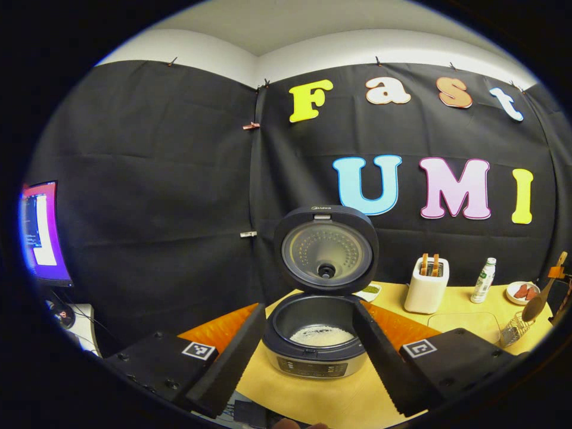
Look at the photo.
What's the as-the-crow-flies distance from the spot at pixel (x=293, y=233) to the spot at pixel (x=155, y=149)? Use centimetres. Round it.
approximately 74 centimetres
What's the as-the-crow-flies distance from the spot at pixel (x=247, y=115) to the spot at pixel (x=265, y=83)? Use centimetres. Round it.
approximately 36 centimetres
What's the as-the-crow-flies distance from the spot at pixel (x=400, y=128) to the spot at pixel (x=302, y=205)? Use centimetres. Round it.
approximately 67 centimetres
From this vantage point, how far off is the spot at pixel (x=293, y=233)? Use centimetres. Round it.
approximately 40 centimetres
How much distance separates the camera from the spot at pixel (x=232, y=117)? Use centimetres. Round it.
approximately 96 centimetres
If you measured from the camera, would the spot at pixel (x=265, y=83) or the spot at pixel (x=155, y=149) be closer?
the spot at pixel (x=155, y=149)
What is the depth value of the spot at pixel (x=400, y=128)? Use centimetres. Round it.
approximately 68 centimetres
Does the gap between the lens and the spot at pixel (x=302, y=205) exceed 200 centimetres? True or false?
false
